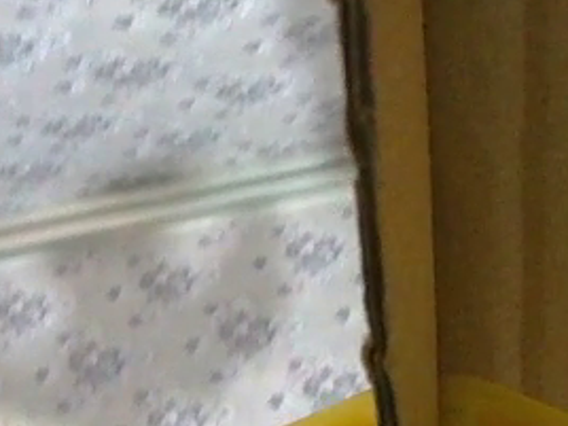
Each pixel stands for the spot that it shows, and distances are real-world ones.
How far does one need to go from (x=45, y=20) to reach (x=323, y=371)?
0.355 m

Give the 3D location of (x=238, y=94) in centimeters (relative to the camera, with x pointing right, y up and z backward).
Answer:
(-3.2, 8.8, -61.6)

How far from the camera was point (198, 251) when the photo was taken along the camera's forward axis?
2.469ft

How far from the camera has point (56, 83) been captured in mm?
571

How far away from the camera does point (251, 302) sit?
72.8 centimetres

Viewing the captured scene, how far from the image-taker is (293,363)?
2.308 ft

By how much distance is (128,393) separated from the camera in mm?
729

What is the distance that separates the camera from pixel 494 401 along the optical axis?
86 mm

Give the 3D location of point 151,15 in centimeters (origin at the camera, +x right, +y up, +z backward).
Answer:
(-8.0, 12.0, -51.0)

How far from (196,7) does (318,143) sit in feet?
0.770

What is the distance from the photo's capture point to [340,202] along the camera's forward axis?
0.736 meters

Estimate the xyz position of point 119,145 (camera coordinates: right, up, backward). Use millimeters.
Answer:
(-125, 54, -668)

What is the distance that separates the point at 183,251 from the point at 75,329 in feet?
0.362

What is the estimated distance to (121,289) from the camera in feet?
2.490

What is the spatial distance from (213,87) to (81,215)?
8.82 inches

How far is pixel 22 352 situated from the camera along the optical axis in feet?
2.499

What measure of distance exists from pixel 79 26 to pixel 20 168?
0.208 metres
